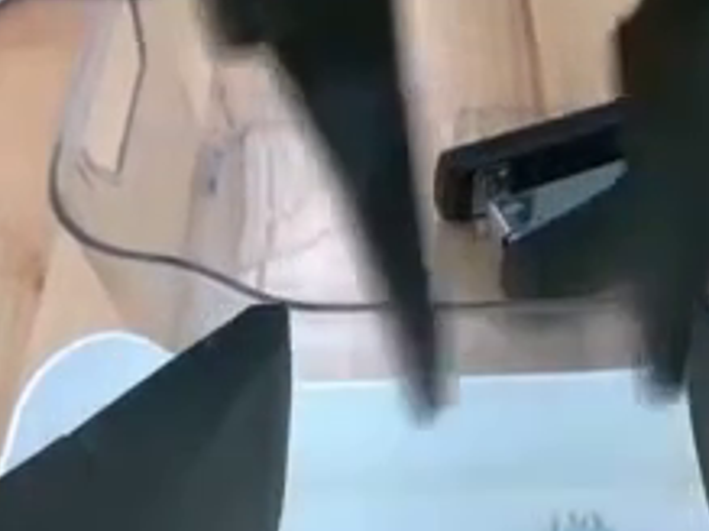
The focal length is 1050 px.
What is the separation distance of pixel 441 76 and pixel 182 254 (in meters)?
0.131

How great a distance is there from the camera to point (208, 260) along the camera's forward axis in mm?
372

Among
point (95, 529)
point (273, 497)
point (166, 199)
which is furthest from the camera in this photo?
point (166, 199)

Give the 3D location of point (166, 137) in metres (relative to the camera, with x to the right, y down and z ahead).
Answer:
(-0.073, -0.051, 0.410)

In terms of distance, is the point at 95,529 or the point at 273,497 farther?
the point at 273,497

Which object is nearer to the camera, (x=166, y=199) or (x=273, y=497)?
(x=273, y=497)

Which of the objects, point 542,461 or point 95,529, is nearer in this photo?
point 95,529

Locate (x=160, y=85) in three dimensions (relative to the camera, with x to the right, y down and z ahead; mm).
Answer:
(-79, -74, 429)

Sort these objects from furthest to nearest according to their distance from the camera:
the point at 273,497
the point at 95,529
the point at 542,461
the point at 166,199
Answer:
the point at 166,199 → the point at 542,461 → the point at 273,497 → the point at 95,529

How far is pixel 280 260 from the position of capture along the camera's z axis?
370 millimetres

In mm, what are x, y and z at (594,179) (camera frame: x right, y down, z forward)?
(82, -30, 352)

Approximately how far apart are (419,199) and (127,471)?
0.098 metres

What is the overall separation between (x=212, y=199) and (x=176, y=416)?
31.6 centimetres

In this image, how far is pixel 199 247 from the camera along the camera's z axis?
1.232 ft

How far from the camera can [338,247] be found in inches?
14.62

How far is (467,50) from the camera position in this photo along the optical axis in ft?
1.419

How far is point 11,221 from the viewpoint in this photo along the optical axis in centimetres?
38.6

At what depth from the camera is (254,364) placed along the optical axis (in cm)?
8.9

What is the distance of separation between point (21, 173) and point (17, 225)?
2.5 centimetres

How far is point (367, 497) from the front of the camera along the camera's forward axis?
305 mm

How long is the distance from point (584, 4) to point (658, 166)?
30.4 cm

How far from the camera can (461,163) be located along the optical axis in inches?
13.80

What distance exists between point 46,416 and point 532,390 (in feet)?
0.391
